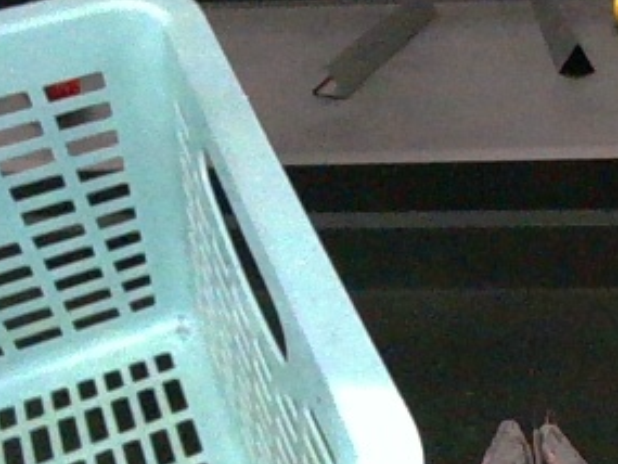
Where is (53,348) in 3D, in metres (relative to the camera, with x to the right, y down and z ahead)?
(-0.134, 0.062, 0.488)

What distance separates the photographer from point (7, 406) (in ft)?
1.58

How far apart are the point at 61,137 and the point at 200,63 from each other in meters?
0.09

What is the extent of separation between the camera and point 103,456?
0.46 meters

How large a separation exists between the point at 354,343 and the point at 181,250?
23.0 cm

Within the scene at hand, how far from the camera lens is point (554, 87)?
3.619 ft

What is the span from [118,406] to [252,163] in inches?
8.61

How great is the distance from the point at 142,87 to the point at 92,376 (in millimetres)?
168

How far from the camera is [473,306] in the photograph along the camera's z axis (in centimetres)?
75.0

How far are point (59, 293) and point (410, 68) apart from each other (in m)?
0.83

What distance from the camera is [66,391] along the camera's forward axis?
19.16 inches

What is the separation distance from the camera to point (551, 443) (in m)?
0.09

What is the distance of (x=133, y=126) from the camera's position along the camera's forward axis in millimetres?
419

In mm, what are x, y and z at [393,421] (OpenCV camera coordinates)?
(23, 51, 229)

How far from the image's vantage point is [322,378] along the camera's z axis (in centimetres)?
24.9

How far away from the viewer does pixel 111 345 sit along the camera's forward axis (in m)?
0.49

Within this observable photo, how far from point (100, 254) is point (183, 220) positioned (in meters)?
0.05

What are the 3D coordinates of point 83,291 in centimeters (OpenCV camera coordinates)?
(-11.4, 3.1, 46.9)
